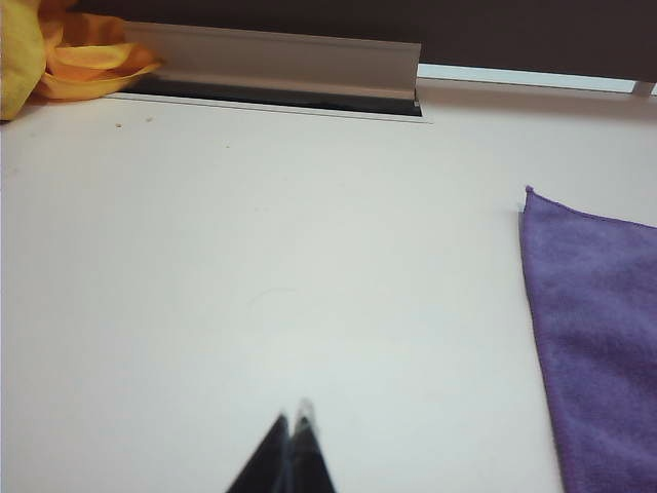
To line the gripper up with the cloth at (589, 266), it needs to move 0.184 metres to the right.
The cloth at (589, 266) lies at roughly 0.327 metres from the camera.
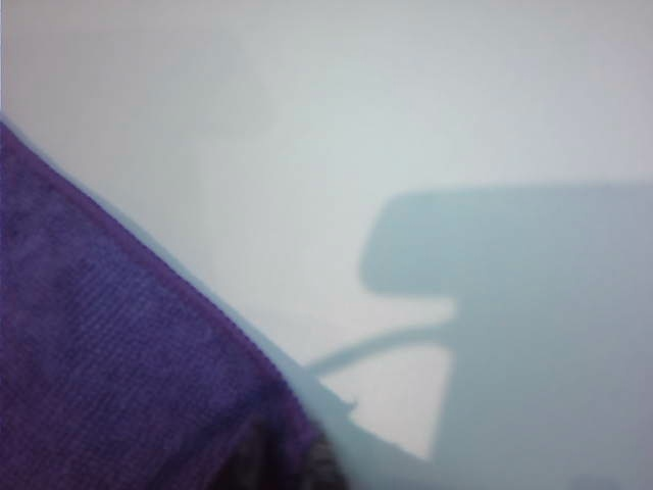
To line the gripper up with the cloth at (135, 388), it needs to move 0.037 metres to the left.
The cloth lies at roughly 0.108 metres from the camera.
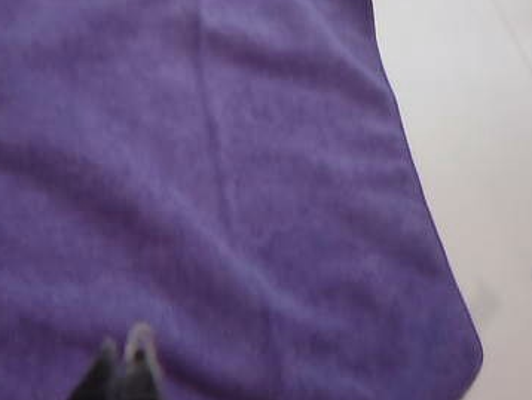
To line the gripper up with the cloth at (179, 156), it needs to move 0.003 metres to the right.
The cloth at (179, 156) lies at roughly 0.370 metres from the camera.
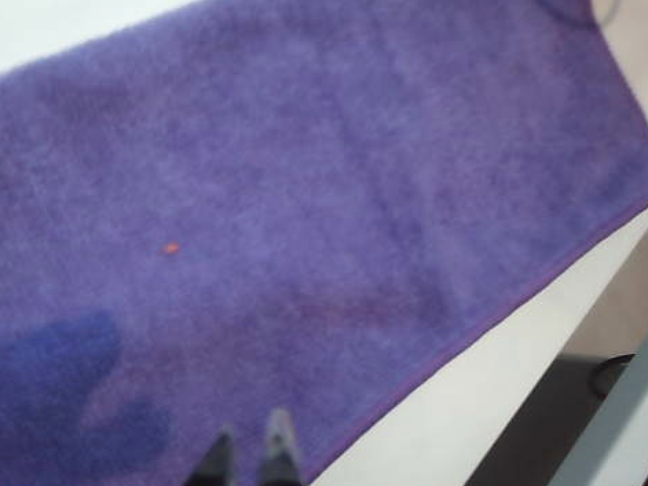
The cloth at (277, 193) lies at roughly 0.205 metres from the camera.
